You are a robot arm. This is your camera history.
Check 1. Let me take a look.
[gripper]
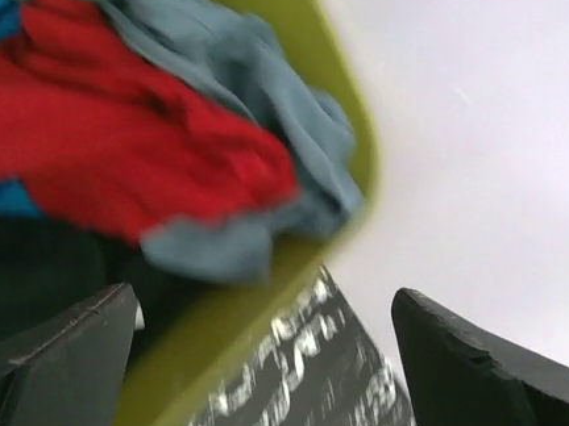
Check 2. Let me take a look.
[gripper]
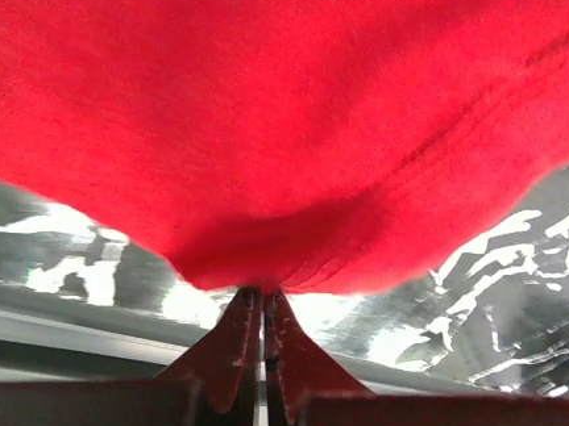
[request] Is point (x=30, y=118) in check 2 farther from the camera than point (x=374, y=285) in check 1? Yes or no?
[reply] no
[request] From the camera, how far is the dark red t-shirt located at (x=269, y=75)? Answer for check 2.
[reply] about 100 mm
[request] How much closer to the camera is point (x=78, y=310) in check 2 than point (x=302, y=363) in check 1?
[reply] 399 mm
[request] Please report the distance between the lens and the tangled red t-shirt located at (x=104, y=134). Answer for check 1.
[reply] about 285 mm
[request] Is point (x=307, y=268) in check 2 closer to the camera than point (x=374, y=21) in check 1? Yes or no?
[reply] yes
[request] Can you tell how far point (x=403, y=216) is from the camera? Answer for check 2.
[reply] about 130 mm
